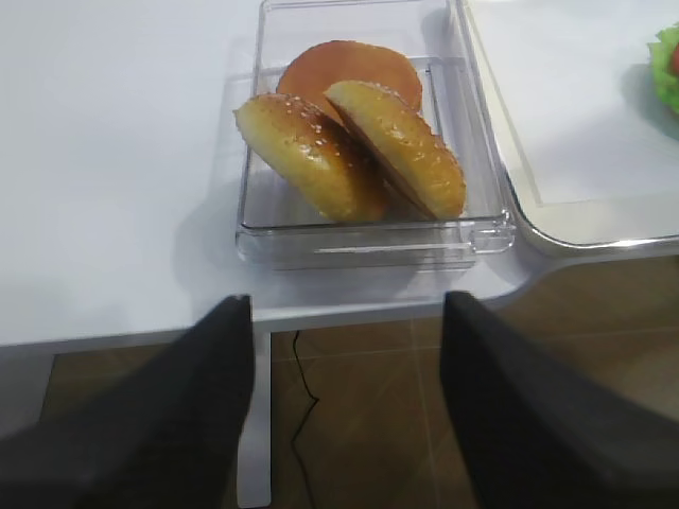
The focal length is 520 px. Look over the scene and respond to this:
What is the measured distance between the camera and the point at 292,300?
284 millimetres

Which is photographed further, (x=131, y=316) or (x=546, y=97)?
(x=546, y=97)

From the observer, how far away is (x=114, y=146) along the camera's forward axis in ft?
1.23

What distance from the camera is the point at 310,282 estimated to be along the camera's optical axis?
0.29 metres

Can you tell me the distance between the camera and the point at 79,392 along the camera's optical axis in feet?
3.56

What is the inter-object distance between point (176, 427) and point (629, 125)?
1.152ft

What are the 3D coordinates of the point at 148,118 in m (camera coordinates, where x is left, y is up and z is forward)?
(0.143, 0.083, 0.388)

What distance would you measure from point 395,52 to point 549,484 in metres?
0.34

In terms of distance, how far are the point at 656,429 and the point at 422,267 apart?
0.22 meters

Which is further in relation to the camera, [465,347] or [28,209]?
[28,209]

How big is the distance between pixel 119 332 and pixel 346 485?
2.537 feet

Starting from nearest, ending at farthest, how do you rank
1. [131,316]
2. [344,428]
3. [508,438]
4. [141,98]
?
[508,438] → [131,316] → [141,98] → [344,428]

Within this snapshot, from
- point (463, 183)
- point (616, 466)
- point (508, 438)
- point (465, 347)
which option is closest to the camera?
point (616, 466)

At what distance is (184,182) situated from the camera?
346mm

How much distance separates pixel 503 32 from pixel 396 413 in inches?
30.35

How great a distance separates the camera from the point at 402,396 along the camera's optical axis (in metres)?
1.01

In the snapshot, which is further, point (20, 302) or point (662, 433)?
point (20, 302)

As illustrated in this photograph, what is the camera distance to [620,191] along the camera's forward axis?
305 mm

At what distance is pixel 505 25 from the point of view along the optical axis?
0.42 meters

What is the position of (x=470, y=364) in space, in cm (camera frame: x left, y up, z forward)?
(-2.5, -2.5, 9.9)

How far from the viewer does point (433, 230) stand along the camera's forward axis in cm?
25.7

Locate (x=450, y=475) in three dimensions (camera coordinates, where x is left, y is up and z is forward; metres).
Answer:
(-0.194, -0.434, 0.927)

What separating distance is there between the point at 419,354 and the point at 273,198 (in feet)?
2.62
